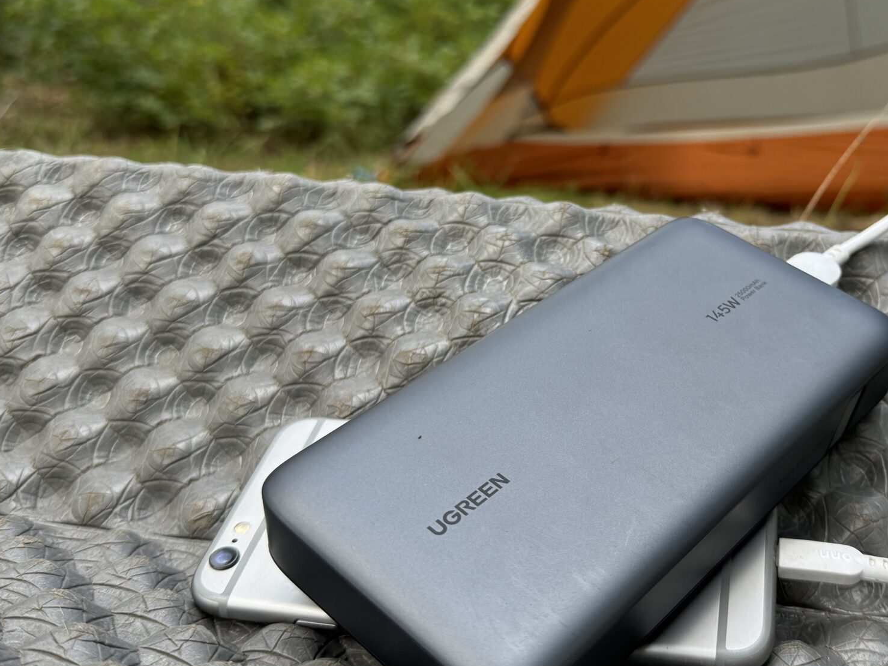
Operator: Width of the gray power bank seen at [576, 473] greater than 2 in? Yes or no?
Robot: yes
Operator: How far away does the gray power bank seen at [576, 473] sit from the point where this was shot?
Robot: ~10.1 in
